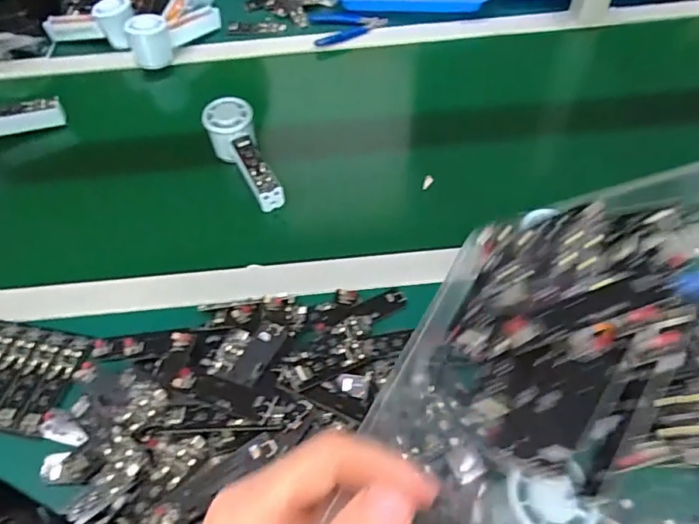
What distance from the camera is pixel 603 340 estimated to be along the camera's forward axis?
0.278 metres

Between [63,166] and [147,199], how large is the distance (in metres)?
0.134

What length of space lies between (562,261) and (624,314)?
53 mm

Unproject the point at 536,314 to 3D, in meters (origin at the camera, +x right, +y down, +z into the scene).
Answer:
(0.107, 0.030, 0.299)

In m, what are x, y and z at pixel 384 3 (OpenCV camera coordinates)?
(0.058, -0.430, 0.861)

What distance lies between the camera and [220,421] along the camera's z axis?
0.396 m

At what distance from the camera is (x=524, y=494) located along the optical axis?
34.2cm

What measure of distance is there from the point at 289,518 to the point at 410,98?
3.012 ft

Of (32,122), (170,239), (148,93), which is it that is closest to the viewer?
(32,122)

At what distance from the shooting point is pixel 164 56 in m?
0.791

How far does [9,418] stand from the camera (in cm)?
45.7

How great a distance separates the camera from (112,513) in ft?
1.276

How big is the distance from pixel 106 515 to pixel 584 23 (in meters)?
0.885

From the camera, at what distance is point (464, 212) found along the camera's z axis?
1.082 m

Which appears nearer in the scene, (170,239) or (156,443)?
(156,443)

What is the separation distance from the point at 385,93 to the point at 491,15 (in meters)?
0.253

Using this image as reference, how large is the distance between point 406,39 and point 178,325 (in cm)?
58.2

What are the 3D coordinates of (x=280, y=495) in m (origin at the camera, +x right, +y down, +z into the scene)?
(-0.026, 0.088, 0.197)

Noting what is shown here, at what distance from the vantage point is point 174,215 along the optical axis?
0.905 m

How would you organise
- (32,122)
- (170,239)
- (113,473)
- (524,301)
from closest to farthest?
1. (524,301)
2. (113,473)
3. (32,122)
4. (170,239)

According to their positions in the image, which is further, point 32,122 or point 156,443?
point 32,122

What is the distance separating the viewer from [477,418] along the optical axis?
0.261 metres

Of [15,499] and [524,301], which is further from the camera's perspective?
[15,499]
